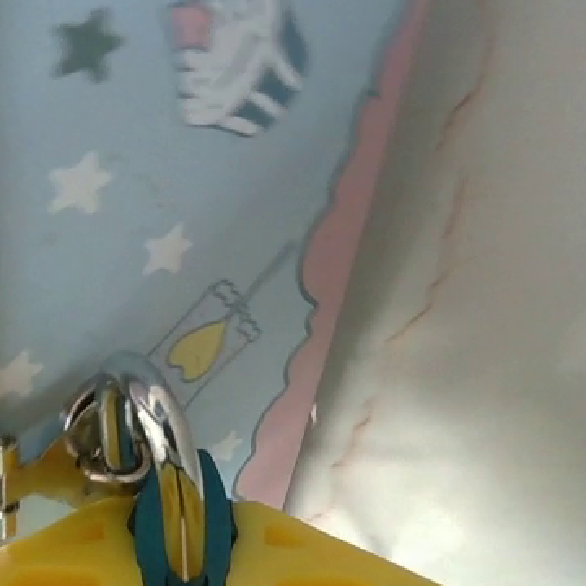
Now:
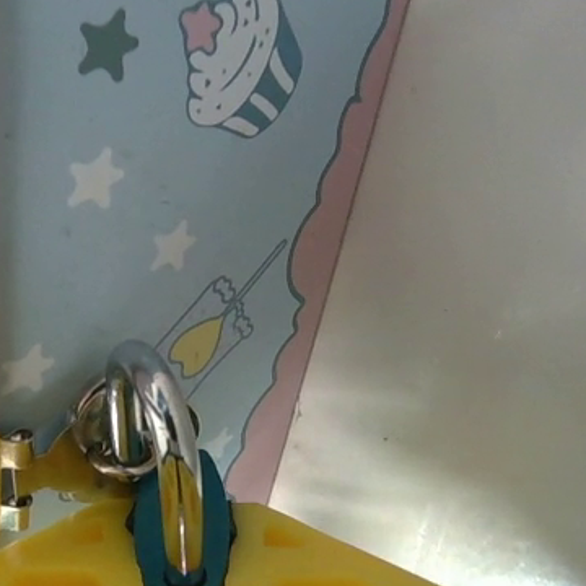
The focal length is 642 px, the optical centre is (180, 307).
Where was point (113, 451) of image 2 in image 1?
moved
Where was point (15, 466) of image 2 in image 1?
moved
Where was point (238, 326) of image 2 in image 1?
moved
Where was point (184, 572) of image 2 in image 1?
moved
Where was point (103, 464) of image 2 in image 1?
moved
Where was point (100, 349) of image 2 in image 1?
moved
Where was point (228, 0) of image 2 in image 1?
moved
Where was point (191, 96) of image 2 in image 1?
moved
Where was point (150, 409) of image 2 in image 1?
moved
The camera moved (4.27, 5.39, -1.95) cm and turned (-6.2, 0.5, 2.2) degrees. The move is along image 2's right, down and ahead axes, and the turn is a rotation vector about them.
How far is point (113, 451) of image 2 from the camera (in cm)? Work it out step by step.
Match in image 1: it moved, so can't triangulate
Depth ~ 8.9 cm
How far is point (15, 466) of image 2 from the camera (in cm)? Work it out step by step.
Match in image 1: it moved, so can't triangulate
Depth ~ 8.7 cm
